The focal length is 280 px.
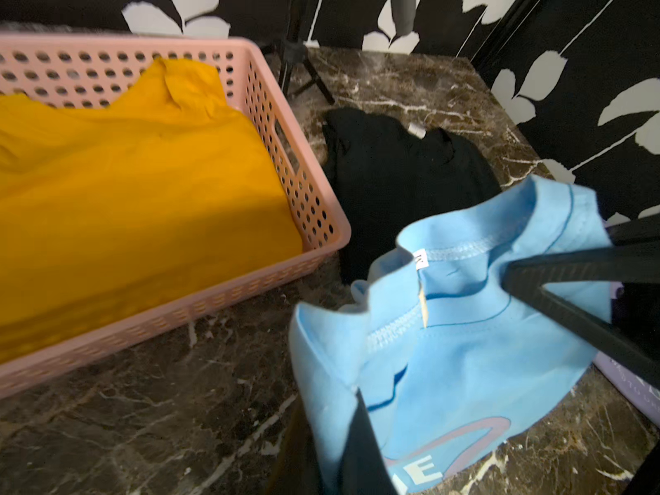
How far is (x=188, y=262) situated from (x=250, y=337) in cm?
8.6

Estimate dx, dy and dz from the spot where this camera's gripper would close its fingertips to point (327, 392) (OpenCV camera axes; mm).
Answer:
(-1, -15, -27)

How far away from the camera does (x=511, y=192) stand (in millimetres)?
123

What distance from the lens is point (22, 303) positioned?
208mm

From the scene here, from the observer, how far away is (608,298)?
0.129 meters

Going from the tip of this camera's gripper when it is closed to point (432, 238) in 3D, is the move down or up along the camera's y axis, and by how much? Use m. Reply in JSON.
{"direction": "up", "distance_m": 0.052}

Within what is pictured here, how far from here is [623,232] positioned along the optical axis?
115mm

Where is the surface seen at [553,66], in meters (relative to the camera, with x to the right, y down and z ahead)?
(0.456, -0.345, 0.553)

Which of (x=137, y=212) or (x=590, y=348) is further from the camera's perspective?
(x=137, y=212)

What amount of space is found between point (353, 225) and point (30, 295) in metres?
0.290

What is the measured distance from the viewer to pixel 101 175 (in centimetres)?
25.5

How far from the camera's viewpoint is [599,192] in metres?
0.548

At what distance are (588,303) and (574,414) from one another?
319mm

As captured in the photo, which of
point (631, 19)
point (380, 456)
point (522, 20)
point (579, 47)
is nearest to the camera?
point (380, 456)

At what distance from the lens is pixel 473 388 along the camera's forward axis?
0.142 meters

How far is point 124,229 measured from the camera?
0.249m

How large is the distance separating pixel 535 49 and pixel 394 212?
0.531 metres

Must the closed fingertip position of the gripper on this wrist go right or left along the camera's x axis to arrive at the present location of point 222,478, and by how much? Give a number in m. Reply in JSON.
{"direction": "left", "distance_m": 0.084}

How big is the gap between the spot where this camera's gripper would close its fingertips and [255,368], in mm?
181

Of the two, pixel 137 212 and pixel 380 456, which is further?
pixel 137 212

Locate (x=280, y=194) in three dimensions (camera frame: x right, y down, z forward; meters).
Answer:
(-0.055, -0.056, 0.311)

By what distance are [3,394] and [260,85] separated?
1.048ft

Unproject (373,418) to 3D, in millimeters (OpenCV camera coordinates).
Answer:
(17, 63, 111)

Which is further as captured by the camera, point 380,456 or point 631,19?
point 631,19

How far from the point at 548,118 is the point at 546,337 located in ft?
2.131

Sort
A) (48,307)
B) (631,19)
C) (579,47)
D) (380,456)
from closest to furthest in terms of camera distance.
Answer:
1. (380,456)
2. (48,307)
3. (631,19)
4. (579,47)

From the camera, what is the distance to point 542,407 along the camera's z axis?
15.9cm
